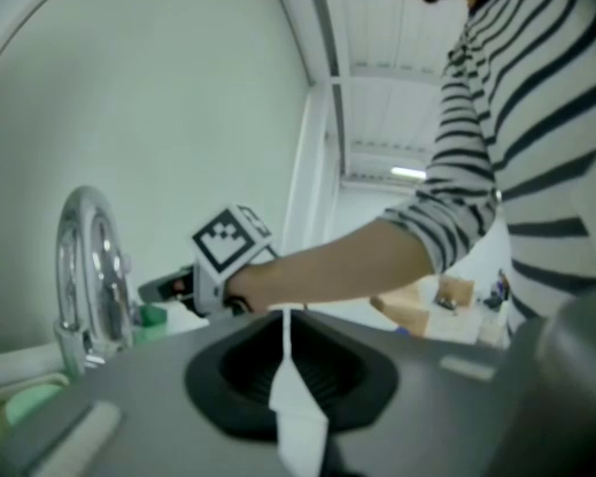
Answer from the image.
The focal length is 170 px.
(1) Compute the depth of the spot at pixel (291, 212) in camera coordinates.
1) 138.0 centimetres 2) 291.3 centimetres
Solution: 1)
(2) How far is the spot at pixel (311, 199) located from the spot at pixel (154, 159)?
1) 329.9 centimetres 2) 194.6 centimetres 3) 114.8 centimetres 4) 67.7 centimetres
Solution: 3)
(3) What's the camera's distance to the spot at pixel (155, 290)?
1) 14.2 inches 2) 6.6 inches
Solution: 2)
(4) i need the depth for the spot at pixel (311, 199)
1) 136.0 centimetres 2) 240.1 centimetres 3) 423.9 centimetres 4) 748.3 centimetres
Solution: 1)
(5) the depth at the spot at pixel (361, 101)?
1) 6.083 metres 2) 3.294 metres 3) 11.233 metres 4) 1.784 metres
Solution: 4)
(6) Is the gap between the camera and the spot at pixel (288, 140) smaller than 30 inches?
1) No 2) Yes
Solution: 1)
